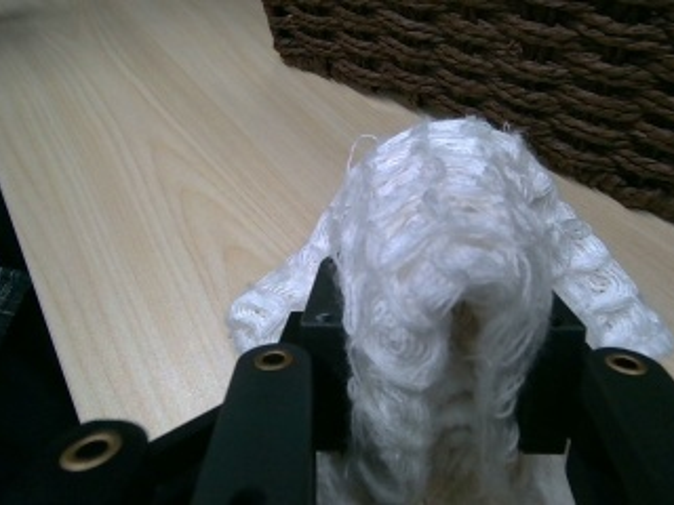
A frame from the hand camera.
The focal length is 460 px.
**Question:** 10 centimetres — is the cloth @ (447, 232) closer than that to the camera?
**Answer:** yes

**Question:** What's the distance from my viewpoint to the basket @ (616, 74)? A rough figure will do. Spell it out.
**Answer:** thirteen centimetres

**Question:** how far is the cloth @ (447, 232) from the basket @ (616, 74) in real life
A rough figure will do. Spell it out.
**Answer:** eleven centimetres

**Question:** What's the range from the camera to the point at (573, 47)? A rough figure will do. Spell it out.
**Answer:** fourteen centimetres

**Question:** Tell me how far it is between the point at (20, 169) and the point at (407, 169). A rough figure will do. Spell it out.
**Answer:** twenty-three centimetres

